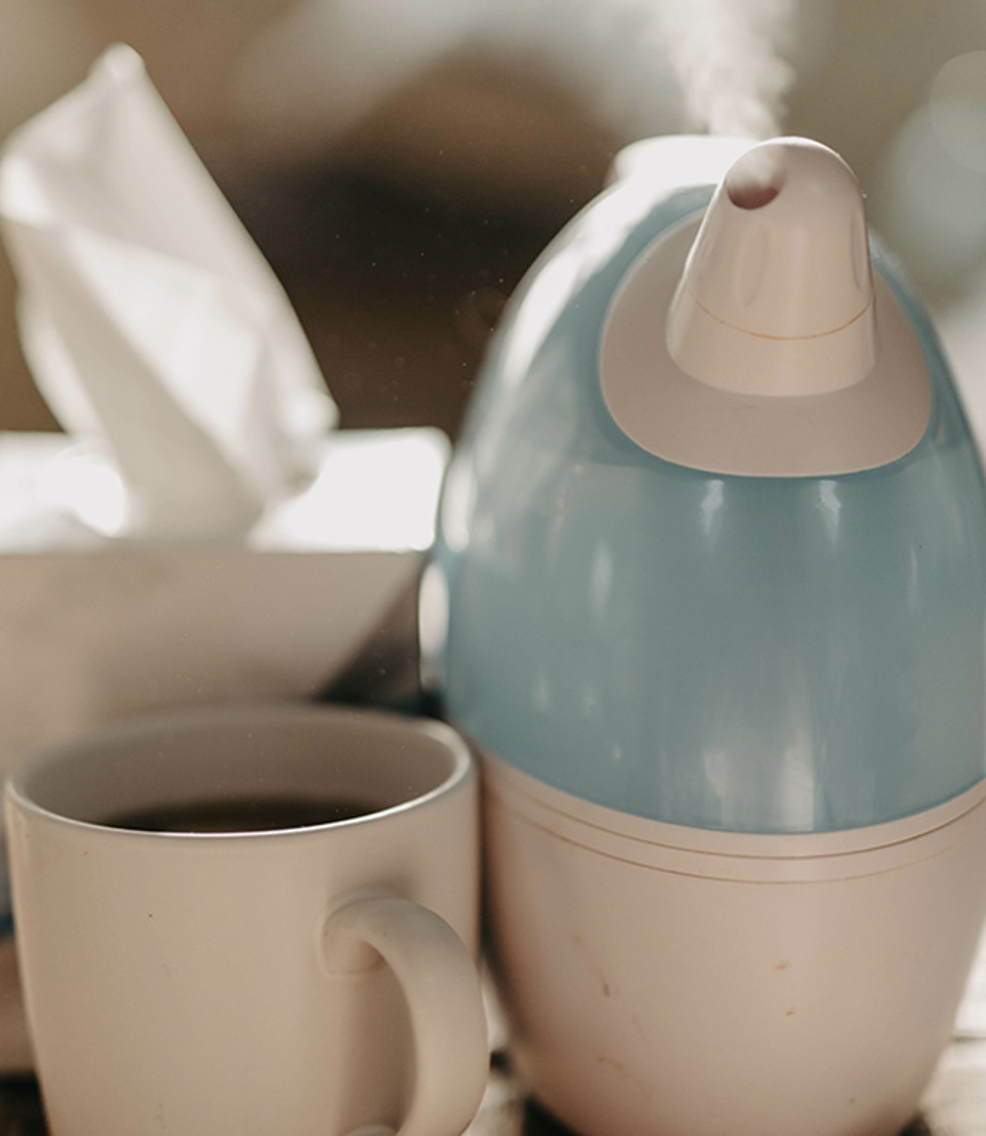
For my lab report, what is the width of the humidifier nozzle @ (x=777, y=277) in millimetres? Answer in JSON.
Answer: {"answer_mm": 45}
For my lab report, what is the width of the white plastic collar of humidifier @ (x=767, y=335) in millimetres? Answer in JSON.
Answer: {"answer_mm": 60}
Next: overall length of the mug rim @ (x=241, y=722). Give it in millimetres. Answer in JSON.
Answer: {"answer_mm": 93}
